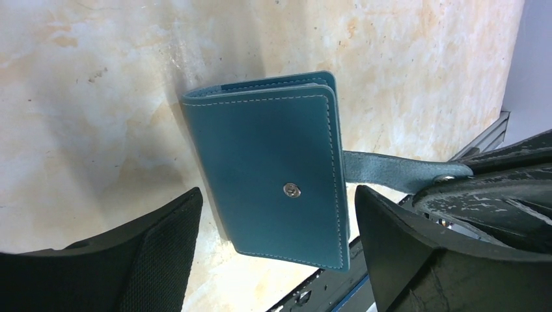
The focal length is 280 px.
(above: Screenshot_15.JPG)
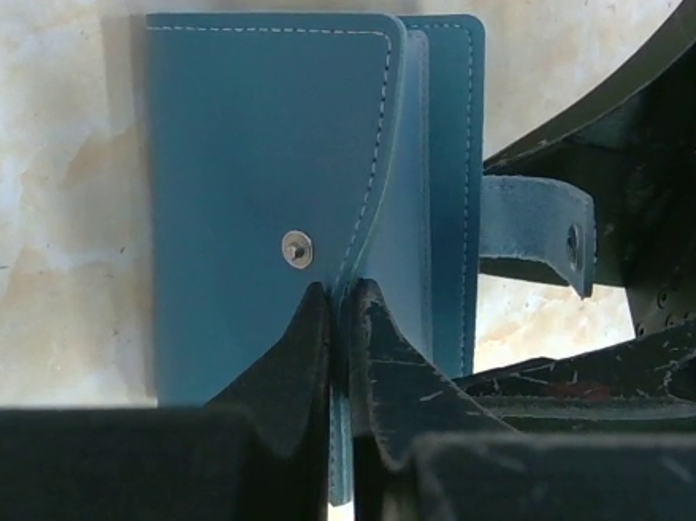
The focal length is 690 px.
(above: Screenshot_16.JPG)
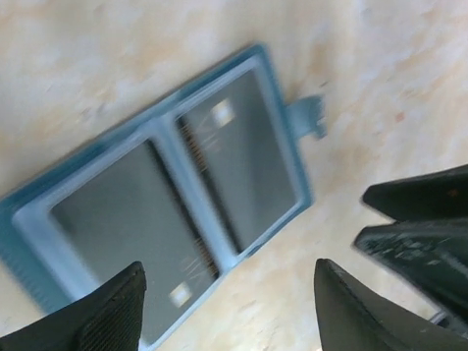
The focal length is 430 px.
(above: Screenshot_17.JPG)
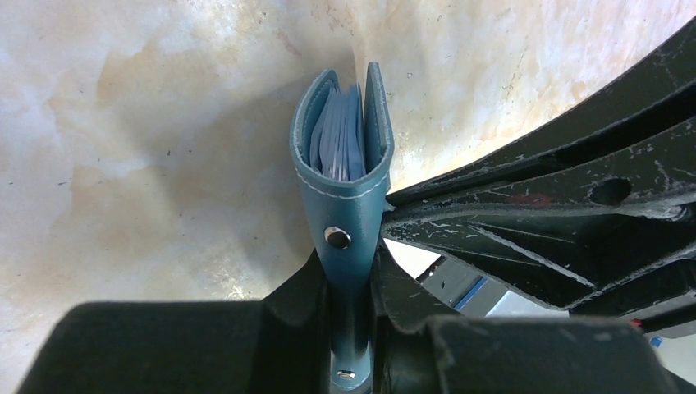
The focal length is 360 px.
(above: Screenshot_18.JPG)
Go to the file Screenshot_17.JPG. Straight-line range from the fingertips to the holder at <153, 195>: 55 millimeters.
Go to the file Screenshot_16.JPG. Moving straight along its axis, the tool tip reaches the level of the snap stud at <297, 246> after 7 millimeters.
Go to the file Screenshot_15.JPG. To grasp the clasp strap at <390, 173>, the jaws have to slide right.
